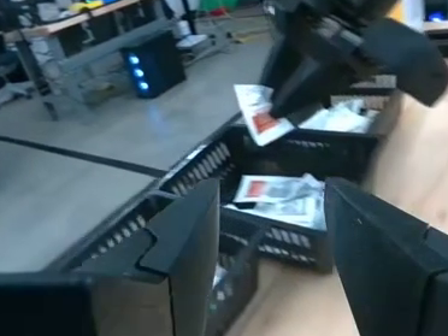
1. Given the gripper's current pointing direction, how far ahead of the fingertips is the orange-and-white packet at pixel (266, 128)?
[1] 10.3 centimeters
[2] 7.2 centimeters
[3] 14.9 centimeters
3
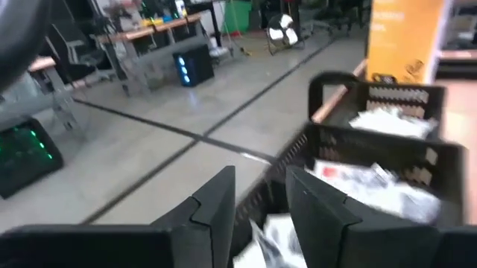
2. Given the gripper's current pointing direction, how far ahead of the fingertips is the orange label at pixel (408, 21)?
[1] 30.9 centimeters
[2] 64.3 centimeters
1
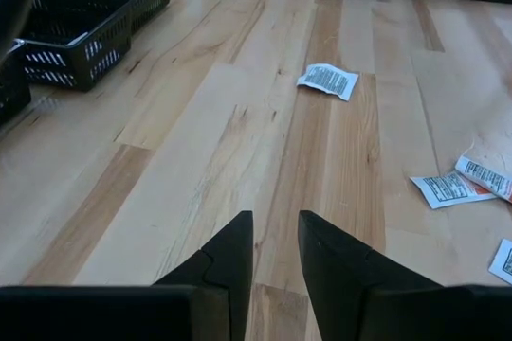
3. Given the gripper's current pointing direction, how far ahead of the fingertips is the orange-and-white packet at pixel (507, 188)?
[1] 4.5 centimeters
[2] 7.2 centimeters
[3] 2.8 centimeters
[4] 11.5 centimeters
4
